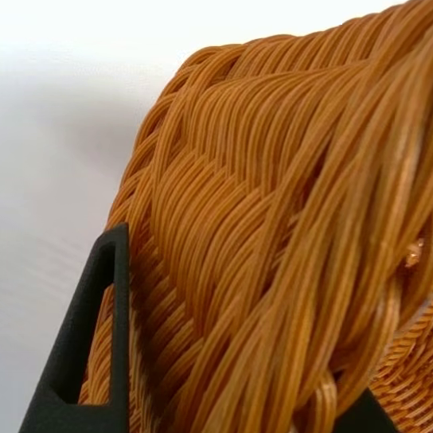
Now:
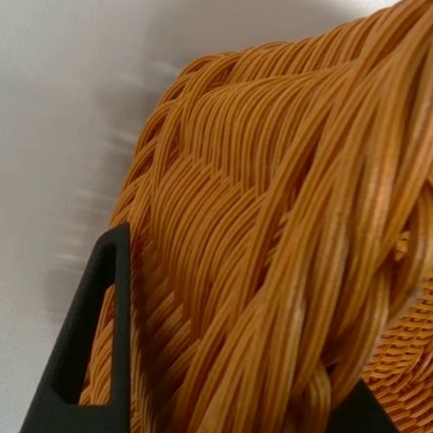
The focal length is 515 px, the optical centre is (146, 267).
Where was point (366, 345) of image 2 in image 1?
on the gripper
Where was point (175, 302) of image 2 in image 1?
on the gripper
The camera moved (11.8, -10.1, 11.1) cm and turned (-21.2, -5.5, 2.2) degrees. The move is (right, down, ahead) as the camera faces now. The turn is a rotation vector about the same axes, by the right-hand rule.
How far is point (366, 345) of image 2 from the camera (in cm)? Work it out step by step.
In image 1: it moves with the camera, so can't triangulate
Depth by eye ≈ 6.3 cm
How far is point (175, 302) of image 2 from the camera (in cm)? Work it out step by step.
In image 1: it moves with the camera, so can't triangulate
Depth by eye ≈ 9.2 cm
